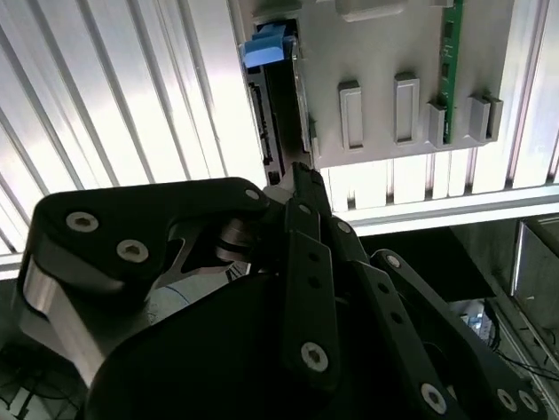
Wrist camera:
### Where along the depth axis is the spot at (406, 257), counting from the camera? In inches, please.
About 48.5 inches.

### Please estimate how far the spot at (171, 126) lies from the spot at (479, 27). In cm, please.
About 27.3 centimetres.

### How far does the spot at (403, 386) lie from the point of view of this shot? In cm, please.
About 6.7 centimetres.

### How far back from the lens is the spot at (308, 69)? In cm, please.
About 29.2 centimetres.

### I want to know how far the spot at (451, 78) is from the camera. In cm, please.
About 27.3 centimetres.

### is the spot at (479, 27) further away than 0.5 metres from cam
No.

